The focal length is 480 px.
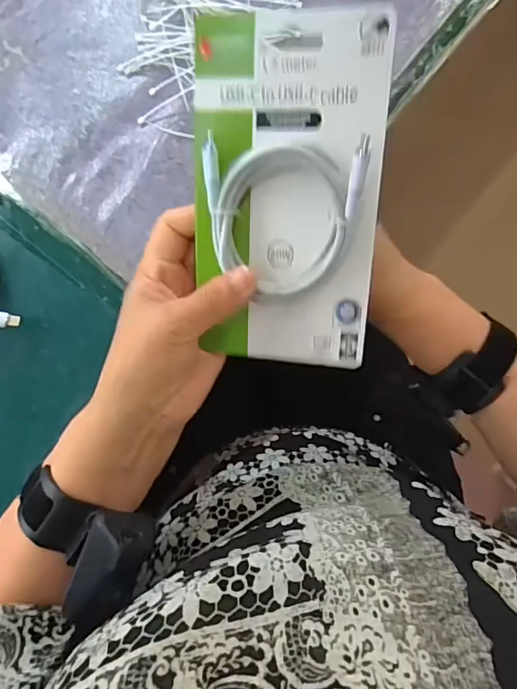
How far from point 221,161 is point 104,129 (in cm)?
18.0

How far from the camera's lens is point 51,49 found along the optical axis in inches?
15.68

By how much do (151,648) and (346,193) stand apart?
22.5 centimetres

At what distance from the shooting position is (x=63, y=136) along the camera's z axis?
1.283 feet

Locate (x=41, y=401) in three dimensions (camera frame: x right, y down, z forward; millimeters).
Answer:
(-171, 44, 379)

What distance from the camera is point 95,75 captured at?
0.395 m

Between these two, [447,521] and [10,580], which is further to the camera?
[10,580]

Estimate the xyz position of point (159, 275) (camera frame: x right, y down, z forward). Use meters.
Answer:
(-0.058, -0.040, 0.281)

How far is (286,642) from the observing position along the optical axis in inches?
8.03

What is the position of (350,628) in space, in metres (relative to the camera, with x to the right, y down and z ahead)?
(0.038, 0.118, 0.202)

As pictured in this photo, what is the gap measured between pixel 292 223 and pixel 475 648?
20.9cm

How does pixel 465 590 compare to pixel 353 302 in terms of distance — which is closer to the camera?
pixel 465 590

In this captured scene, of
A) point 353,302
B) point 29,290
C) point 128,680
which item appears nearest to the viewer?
point 128,680

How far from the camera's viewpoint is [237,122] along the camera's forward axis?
0.258 m

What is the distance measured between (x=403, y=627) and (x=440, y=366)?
0.547 feet

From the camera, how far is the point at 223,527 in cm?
32.1

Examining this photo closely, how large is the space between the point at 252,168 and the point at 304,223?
41 millimetres

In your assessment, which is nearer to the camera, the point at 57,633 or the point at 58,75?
the point at 57,633

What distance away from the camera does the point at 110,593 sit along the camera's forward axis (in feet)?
0.845

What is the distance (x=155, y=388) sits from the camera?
10.45 inches

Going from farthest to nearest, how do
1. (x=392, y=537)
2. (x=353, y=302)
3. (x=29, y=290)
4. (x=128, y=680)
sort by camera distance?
1. (x=29, y=290)
2. (x=353, y=302)
3. (x=392, y=537)
4. (x=128, y=680)

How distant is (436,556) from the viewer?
210mm

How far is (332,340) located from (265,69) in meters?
0.148
